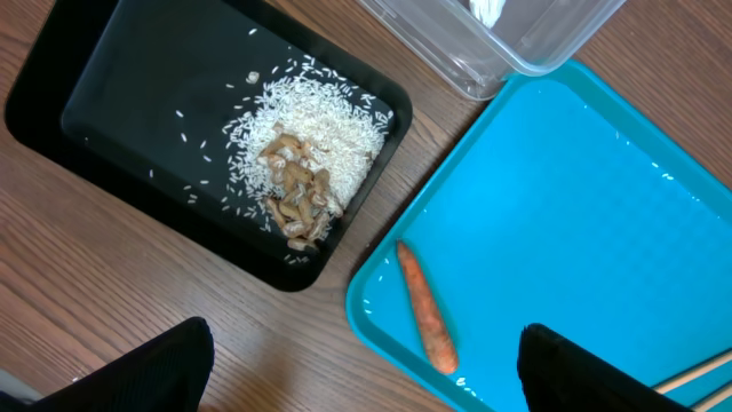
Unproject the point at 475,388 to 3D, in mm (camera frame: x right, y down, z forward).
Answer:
(103, 174, 354)

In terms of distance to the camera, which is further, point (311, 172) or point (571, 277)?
point (571, 277)

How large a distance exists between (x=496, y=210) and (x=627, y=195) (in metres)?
0.121

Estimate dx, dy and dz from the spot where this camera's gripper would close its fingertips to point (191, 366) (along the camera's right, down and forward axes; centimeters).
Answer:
(-3.9, 0.3, -1.1)

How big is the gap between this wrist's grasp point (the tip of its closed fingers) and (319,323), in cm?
26.3

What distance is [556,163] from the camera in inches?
13.00

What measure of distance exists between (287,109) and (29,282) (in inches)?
11.13

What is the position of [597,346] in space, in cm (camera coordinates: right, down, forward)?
(22.0, 13.3, 35.1)

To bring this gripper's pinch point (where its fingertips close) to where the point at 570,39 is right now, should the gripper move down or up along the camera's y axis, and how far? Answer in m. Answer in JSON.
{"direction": "up", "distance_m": 0.136}

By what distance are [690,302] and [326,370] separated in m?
0.350

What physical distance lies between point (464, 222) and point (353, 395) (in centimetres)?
19.5

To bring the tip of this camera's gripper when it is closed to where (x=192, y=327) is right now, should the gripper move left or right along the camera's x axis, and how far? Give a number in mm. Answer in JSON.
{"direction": "left", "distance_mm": 40}

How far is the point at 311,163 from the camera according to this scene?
306 mm

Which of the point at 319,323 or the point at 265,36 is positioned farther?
the point at 319,323

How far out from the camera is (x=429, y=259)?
1.107 feet

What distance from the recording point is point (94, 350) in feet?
1.123

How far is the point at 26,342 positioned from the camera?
34.0 cm

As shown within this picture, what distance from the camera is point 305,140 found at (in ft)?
1.015

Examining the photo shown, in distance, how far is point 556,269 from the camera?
1.121 ft

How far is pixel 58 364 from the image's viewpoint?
343mm

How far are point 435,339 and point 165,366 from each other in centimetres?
27.8

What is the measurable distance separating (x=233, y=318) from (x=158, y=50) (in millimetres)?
242

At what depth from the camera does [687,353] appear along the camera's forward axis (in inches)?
13.96

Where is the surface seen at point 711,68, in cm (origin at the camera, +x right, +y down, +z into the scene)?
(30.4, -12.3, 32.5)

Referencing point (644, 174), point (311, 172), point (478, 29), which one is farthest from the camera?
point (644, 174)

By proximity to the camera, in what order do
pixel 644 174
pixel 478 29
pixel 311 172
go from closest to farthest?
1. pixel 478 29
2. pixel 311 172
3. pixel 644 174

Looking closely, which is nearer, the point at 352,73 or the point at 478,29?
the point at 478,29
